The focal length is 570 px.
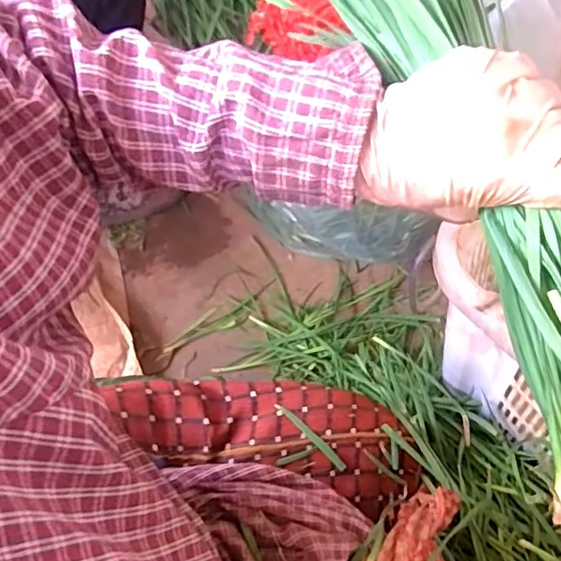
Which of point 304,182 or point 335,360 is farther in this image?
point 335,360

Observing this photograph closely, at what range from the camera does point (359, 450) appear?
551 millimetres

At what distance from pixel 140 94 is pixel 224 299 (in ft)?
2.063

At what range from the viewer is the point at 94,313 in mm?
971

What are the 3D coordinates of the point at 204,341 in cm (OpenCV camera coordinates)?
(-11.3, 10.4, 91.6)

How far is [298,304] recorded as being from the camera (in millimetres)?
930

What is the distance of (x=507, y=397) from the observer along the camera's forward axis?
561 millimetres

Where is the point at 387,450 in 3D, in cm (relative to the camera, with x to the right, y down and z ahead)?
(11.2, 17.6, 55.6)

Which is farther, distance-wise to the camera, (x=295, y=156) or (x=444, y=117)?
(x=295, y=156)

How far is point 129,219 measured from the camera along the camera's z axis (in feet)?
3.516

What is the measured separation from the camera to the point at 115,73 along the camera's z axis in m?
0.340

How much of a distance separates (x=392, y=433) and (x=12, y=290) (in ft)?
1.311

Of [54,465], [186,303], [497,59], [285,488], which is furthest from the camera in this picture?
[186,303]

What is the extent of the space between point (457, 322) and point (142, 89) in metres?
0.375

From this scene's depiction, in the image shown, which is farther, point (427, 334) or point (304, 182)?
point (427, 334)

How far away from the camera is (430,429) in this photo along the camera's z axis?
0.636m

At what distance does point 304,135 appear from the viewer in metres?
0.311

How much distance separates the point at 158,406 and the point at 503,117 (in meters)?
0.411

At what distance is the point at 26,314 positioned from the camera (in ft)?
0.922

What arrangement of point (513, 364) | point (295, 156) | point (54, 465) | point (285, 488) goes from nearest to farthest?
1. point (54, 465)
2. point (295, 156)
3. point (285, 488)
4. point (513, 364)

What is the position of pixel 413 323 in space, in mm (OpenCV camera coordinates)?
(212, 72, 867)

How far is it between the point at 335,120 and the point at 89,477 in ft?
0.690

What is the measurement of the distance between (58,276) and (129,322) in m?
0.669
